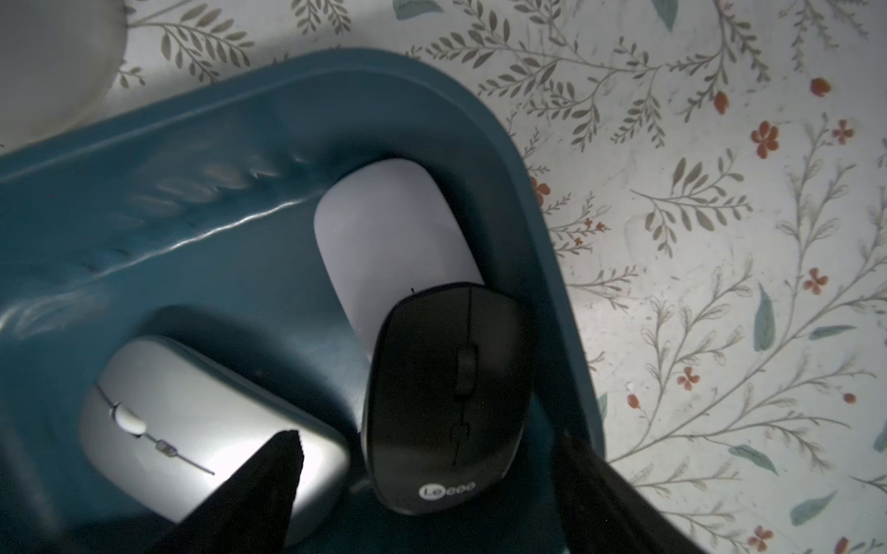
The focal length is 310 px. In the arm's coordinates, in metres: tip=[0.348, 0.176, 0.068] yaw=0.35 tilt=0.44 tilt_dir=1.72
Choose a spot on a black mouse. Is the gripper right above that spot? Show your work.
Black mouse: at (451, 377)
Where the gripper would land: (431, 440)
Offset right in the picture ≈ 0.005 m
Offset up in the picture ≈ 0.020 m
Picture right, in the arm's axes = (cos(yaw), sin(yaw)) = (cos(0.35), sin(0.35)) = (0.939, 0.343)
Picture up, in the arm's axes = (-sin(yaw), cos(yaw)) = (-0.343, 0.939)
Move = offset right · picture right + offset up · picture up = 0.005 · (0.939, 0.343) + 0.020 · (-0.343, 0.939) = (-0.002, 0.020) m
New position = tip + move = (0.348, 0.176) + (-0.002, 0.020) = (0.346, 0.196) m
Distance to move = √((-0.002)² + 0.020²) = 0.02010 m
Lined up (within 0.02 m)? 0.02010 ≥ 0.02, so no
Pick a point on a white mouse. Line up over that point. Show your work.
White mouse: at (392, 245)
Where the gripper would land: (431, 440)
Offset right in the picture ≈ -0.014 m
Offset up in the picture ≈ 0.059 m
Picture right, in the arm's axes = (cos(yaw), sin(yaw)) = (cos(0.35), sin(0.35)) = (0.939, 0.343)
Picture up, in the arm's axes = (-sin(yaw), cos(yaw)) = (-0.343, 0.939)
Move = offset right · picture right + offset up · picture up = -0.014 · (0.939, 0.343) + 0.059 · (-0.343, 0.939) = (-0.033, 0.051) m
New position = tip + move = (0.348, 0.176) + (-0.033, 0.051) = (0.315, 0.227) m
Distance to move = √((-0.033)² + 0.051²) = 0.061 m
Lined up before the move (within 0.02 m)? 0.061 ≥ 0.02, so no
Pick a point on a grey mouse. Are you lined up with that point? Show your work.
Grey mouse: at (177, 420)
Where the gripper would land: (431, 440)
Offset right in the picture ≈ -0.096 m
Offset up in the picture ≈ -0.004 m
Picture right, in the arm's axes = (cos(yaw), sin(yaw)) = (cos(0.35), sin(0.35)) = (0.939, 0.343)
Picture up, in the arm's axes = (-sin(yaw), cos(yaw)) = (-0.343, 0.939)
Move = offset right · picture right + offset up · picture up = -0.096 · (0.939, 0.343) + (-0.004) · (-0.343, 0.939) = (-0.089, -0.037) m
New position = tip + move = (0.348, 0.176) + (-0.089, -0.037) = (0.259, 0.139) m
Distance to move = √((-0.089)² + (-0.037)²) = 0.096 m
Lined up (within 0.02 m)? 0.096 ≥ 0.02, so no
